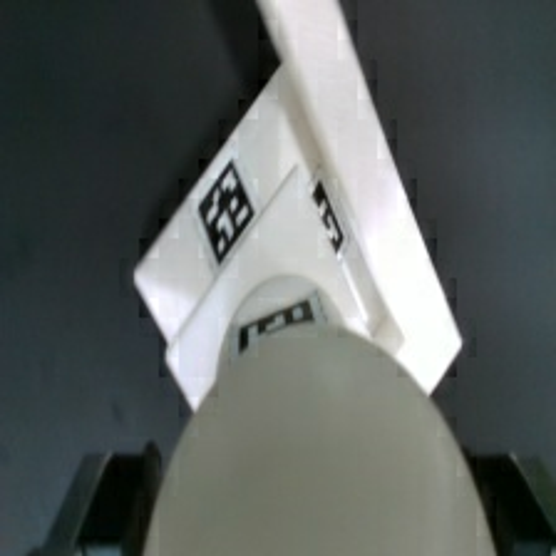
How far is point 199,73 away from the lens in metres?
0.177

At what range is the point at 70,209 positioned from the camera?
0.580ft

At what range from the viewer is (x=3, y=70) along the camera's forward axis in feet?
0.545

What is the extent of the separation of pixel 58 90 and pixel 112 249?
4.4 centimetres

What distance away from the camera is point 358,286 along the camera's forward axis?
0.184m

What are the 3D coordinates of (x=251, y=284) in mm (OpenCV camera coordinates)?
(-10, 2, 127)

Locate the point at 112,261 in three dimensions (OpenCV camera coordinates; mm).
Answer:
(-78, -3, 182)

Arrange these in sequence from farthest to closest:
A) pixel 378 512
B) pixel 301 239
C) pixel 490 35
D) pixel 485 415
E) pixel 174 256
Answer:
pixel 485 415 > pixel 490 35 > pixel 174 256 > pixel 301 239 > pixel 378 512

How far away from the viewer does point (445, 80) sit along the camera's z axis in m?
0.193

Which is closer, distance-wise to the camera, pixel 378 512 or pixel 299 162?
pixel 378 512

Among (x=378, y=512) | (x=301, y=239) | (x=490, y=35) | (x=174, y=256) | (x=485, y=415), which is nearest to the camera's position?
(x=378, y=512)

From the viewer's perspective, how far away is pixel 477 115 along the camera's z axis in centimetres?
19.7

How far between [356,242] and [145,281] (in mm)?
96

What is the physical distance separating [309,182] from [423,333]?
63 millimetres

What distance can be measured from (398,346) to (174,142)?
113 millimetres

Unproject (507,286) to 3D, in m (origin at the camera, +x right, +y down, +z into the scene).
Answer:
(0.121, 0.004, 0.211)

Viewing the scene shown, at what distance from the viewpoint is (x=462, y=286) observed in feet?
0.681

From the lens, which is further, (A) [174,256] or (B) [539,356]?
(B) [539,356]

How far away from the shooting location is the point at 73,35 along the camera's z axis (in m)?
0.168

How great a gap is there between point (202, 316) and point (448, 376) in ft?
0.480

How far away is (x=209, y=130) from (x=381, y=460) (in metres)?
0.137

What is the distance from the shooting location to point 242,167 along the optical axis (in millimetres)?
168
